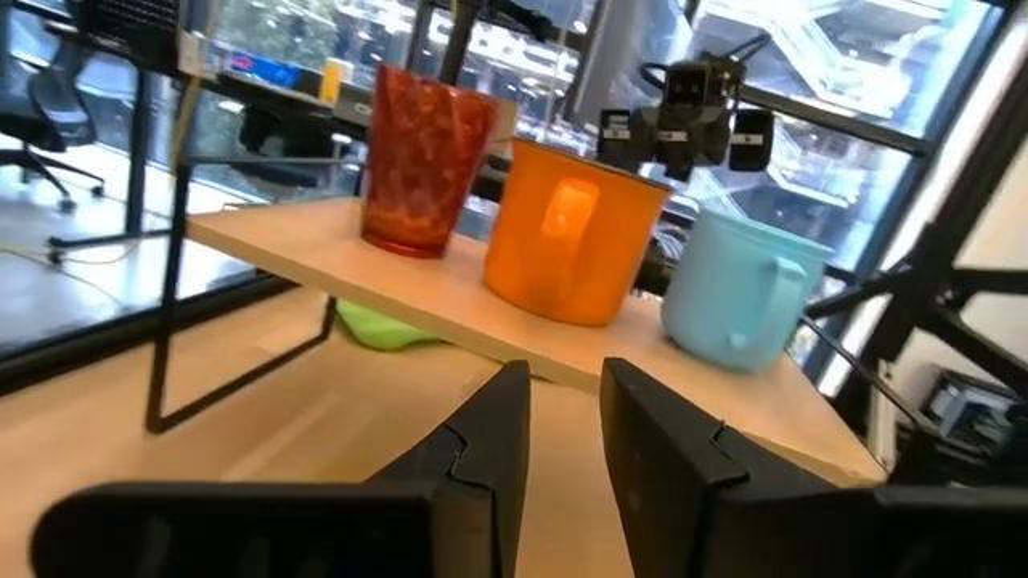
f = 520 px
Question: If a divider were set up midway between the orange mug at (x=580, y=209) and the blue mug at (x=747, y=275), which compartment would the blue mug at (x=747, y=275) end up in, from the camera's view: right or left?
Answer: Right.

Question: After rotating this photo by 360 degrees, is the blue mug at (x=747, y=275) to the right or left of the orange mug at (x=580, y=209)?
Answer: Right.

